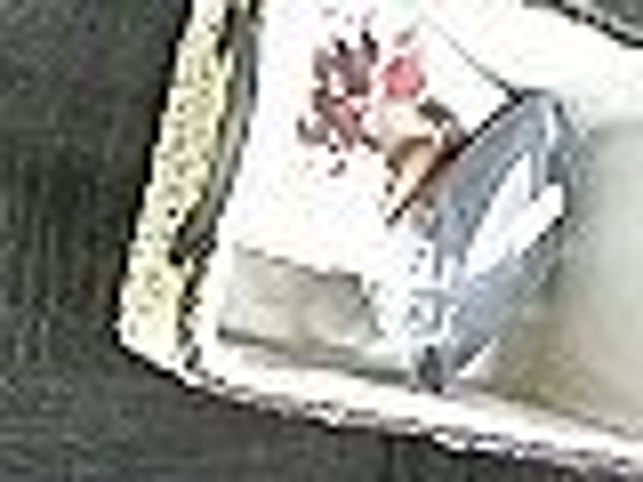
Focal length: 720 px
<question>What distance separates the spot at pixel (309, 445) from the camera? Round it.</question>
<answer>Roughly 23 inches.</answer>
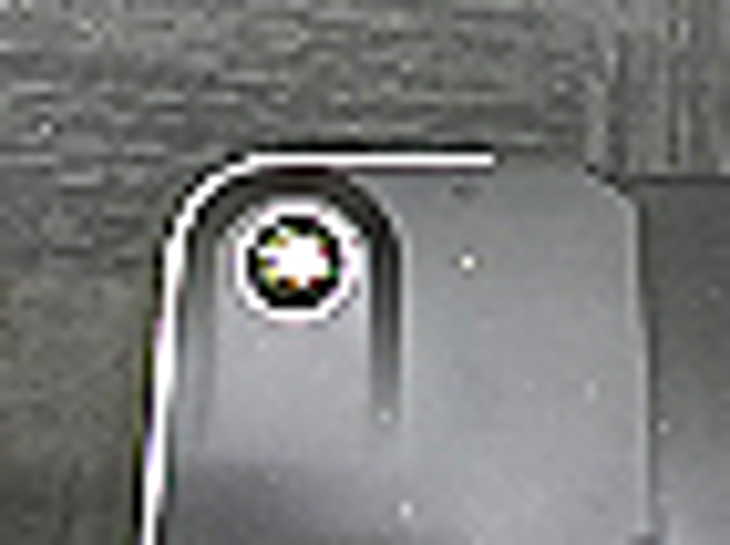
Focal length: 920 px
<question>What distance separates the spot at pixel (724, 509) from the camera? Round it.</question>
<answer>Roughly 18 inches.</answer>
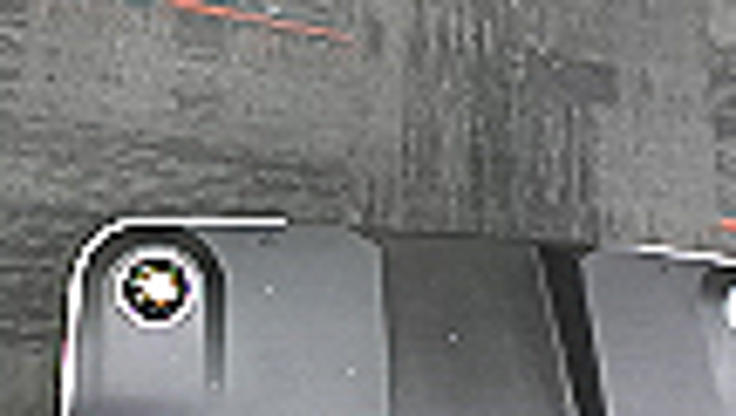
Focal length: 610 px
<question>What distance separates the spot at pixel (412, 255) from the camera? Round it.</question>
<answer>Roughly 21 inches.</answer>
